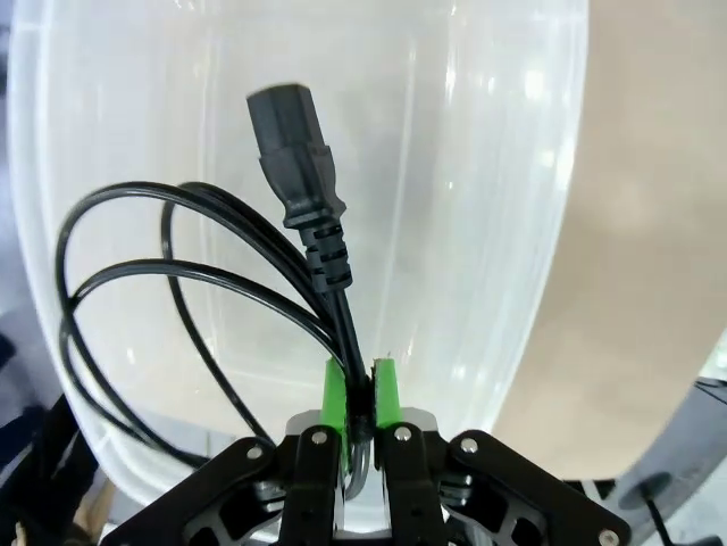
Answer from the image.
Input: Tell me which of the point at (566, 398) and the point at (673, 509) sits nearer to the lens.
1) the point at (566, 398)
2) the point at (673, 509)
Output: 1) the point at (566, 398)
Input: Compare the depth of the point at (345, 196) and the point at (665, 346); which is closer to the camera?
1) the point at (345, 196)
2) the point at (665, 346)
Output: 1) the point at (345, 196)
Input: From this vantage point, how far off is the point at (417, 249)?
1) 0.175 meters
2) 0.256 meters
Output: 2) 0.256 meters
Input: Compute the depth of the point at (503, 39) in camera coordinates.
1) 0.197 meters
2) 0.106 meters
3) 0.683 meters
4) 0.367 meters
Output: 1) 0.197 meters
